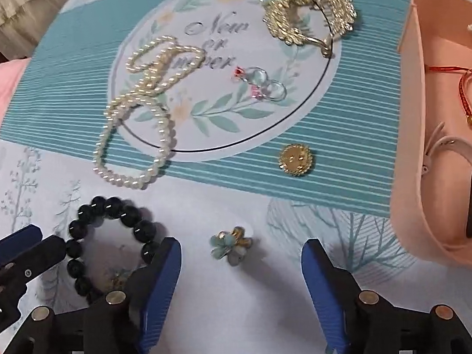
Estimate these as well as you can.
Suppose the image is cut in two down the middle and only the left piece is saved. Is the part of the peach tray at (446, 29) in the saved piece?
No.

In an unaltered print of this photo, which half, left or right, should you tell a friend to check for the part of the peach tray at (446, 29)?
Right.

